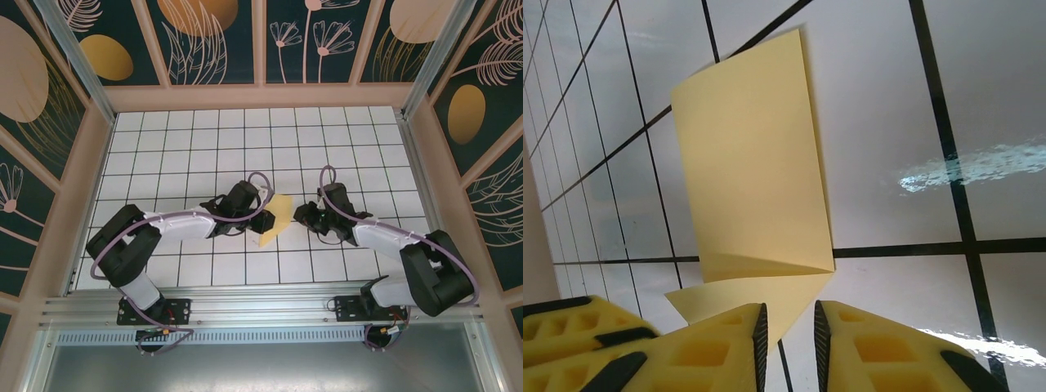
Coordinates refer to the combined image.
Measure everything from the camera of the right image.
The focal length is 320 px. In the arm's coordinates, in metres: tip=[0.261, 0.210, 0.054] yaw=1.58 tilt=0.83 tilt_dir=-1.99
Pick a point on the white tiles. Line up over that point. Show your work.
White tiles: pixel (981, 163)
Going straight down, the gripper lands at: (870, 275)
Offset right in the image ≈ 0.034 m
Offset up in the image ≈ 0.044 m
Image right, in the arm's axes = (cos(yaw), sin(yaw)) = (cos(1.58), sin(1.58)) = (-0.009, 1.000)
Image up, in the arm's axes = (-sin(yaw), cos(yaw)) = (-1.000, -0.009)
Move = offset right × image right + offset up × image up = 0.034 × (-0.009, 1.000) + 0.044 × (-1.000, -0.009) = (-0.044, 0.034) m
New position = tip + move = (0.261, 0.210) + (-0.044, 0.034) = (0.217, 0.244) m
Distance to move = √((-0.044)² + 0.034²) = 0.056 m
Lined up already (within 0.02 m)? 0.056 ≥ 0.02, so no
